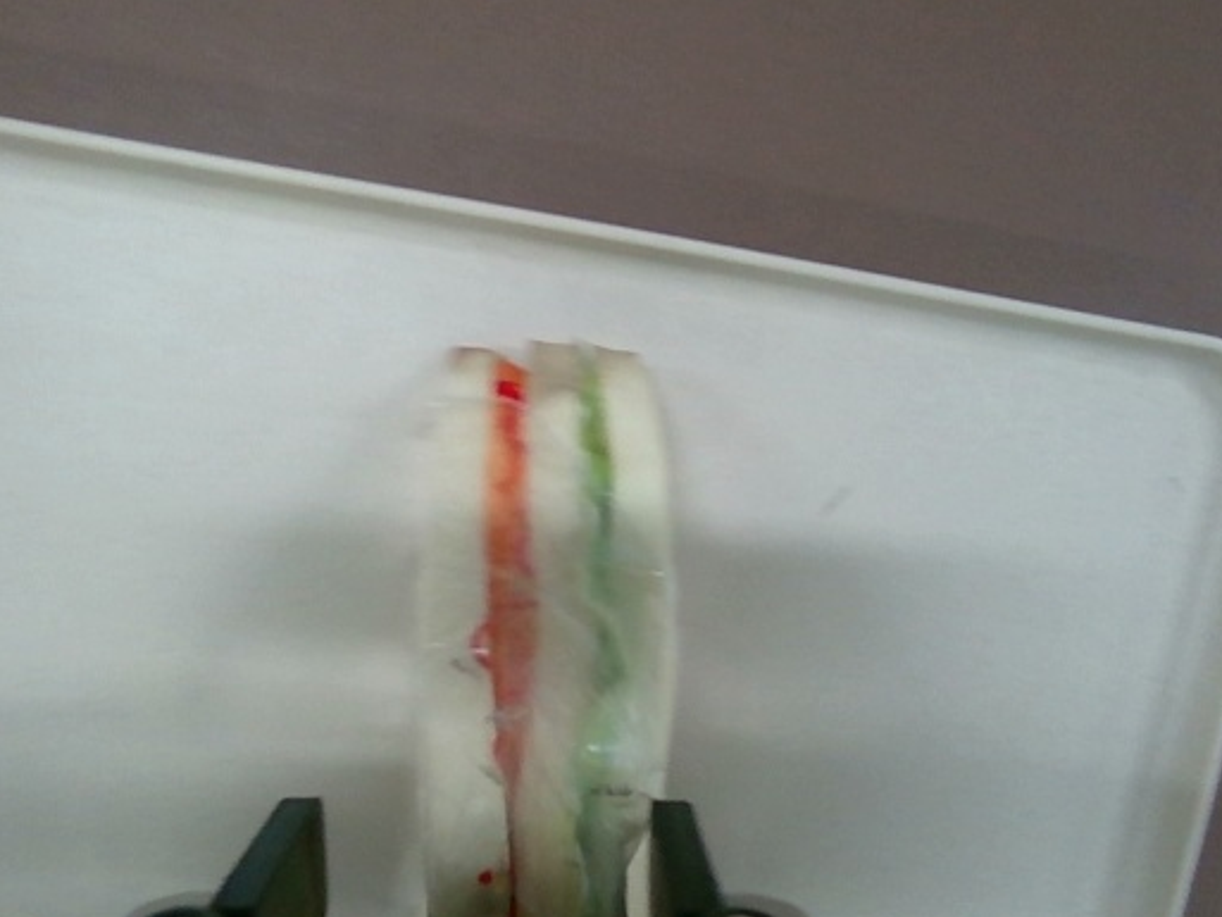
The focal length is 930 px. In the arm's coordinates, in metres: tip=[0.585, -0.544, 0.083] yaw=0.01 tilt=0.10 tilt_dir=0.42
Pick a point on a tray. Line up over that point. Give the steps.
Tray: at (101, 437)
Going straight down, the gripper lands at: (489, 823)
Offset right in the image ≈ -0.088 m
Offset up in the image ≈ 0.071 m
Image right, in the arm's axes = (cos(yaw), sin(yaw)) = (cos(0.01), sin(0.01)) = (1.000, 0.010)
Image up, in the arm's axes = (-sin(yaw), cos(yaw)) = (-0.010, 1.000)
Move = offset right × image right + offset up × image up = -0.088 × (1.000, 0.010) + 0.071 × (-0.010, 1.000) = (-0.089, 0.070) m
Goal = tip + move = (0.585, -0.544) + (-0.089, 0.070) = (0.496, -0.474) m
Distance to move = √((-0.089)² + 0.070²) = 0.113 m
Lined up before the move (within 0.02 m)? 0.113 ≥ 0.02, so no
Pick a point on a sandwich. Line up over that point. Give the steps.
Sandwich: at (541, 675)
Going straight down, the gripper lands at: (489, 823)
Offset right in the image ≈ 0.010 m
Offset up in the image ≈ 0.026 m
Image right, in the arm's axes = (cos(yaw), sin(yaw)) = (cos(0.01), sin(0.01)) = (1.000, 0.010)
Image up, in the arm's axes = (-sin(yaw), cos(yaw)) = (-0.010, 1.000)
Move = offset right × image right + offset up × image up = 0.010 × (1.000, 0.010) + 0.026 × (-0.010, 1.000) = (0.010, 0.026) m
Goal = tip + move = (0.585, -0.544) + (0.010, 0.026) = (0.595, -0.518) m
Distance to move = √(0.010² + 0.026²) = 0.028 m
Lined up before the move (within 0.02 m)? 0.028 ≥ 0.02, so no
